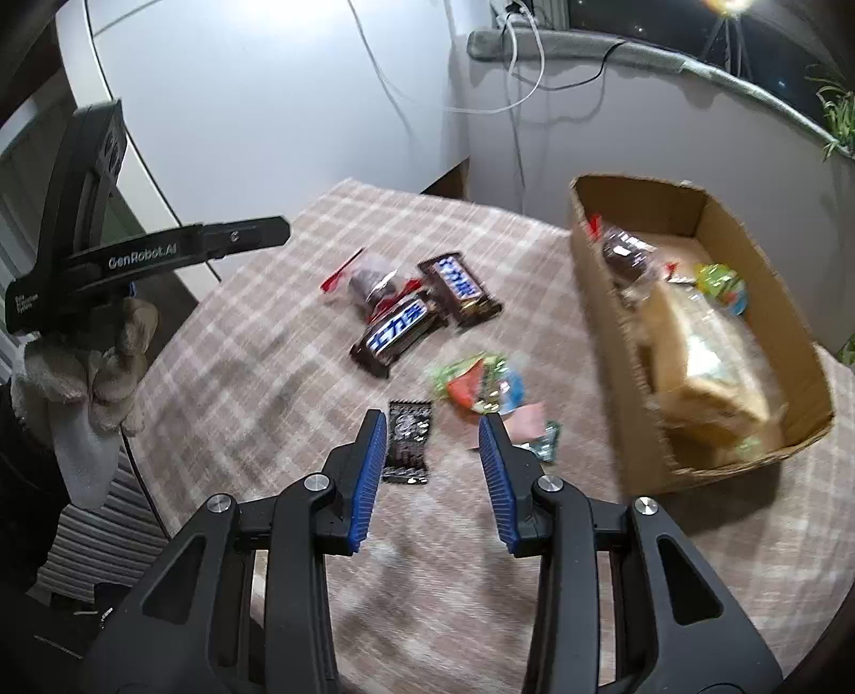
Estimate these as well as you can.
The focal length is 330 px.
Could you tell me whether the dark red-wrapped snack at [447, 273] would fit into a gap 20 mm wide?
No
How far off is the cardboard box at [657, 463] from whoever took this picture? Use millimetres. Reply in plain English.
Close to 113 mm.
What's the depth to the dark red-wrapped snack at [447, 273]? Use millimetres. Reply in plain English.
The depth is 254 mm.
